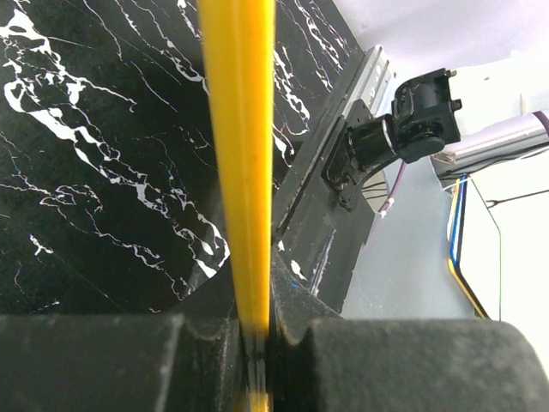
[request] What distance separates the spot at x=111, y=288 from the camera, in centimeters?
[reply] The depth is 24.5 centimeters.
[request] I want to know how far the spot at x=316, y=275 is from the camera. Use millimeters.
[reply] 412 millimeters, roughly.
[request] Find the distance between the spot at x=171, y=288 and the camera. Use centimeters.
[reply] I'd estimate 27.8 centimeters.
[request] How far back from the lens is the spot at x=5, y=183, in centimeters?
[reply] 21.4 centimeters, roughly.
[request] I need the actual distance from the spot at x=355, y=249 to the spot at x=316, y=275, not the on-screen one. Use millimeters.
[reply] About 93 millimeters, straight-line.
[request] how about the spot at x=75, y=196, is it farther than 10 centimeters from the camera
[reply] Yes
